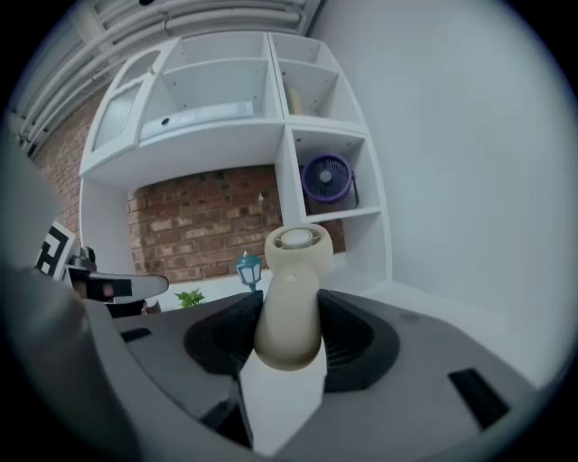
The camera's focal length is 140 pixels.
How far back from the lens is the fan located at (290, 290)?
90 millimetres
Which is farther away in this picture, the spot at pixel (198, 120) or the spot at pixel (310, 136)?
The spot at pixel (310, 136)
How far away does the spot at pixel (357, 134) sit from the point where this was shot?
356 millimetres
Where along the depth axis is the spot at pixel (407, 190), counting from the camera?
320 millimetres
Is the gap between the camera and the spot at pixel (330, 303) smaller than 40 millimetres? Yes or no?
No
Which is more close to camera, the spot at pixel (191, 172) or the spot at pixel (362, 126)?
The spot at pixel (362, 126)
